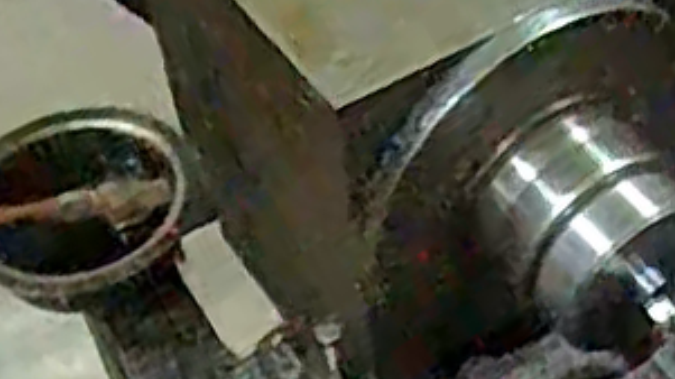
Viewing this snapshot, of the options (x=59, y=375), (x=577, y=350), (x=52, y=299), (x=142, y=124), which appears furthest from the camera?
(x=59, y=375)

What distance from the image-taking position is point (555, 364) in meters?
0.543

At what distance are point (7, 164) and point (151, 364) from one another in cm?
14.3

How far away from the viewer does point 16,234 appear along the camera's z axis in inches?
27.64

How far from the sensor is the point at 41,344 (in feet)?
5.259

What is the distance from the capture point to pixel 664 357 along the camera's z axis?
0.416 meters

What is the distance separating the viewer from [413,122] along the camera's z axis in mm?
410

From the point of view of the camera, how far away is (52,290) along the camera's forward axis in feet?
2.215

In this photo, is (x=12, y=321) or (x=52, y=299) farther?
(x=12, y=321)

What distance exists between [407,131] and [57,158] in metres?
0.378

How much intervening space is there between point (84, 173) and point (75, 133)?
31 millimetres

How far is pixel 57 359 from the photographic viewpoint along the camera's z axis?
157.4 cm

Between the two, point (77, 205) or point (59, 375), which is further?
point (59, 375)

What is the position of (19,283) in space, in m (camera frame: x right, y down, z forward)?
(-0.168, 0.049, 0.681)

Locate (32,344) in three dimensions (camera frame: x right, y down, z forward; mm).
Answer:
(-380, 192, 1613)

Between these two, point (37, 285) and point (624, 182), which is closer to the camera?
point (624, 182)

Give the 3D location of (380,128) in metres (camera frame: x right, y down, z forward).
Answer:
(0.014, -0.020, 0.415)

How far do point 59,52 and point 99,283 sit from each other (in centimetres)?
137.9

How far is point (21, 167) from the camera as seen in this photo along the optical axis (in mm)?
737

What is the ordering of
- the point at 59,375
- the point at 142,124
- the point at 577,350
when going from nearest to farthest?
the point at 577,350 < the point at 142,124 < the point at 59,375

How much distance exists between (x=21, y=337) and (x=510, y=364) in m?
1.193

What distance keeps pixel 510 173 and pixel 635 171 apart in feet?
0.142

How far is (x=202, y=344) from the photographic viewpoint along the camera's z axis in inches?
28.01
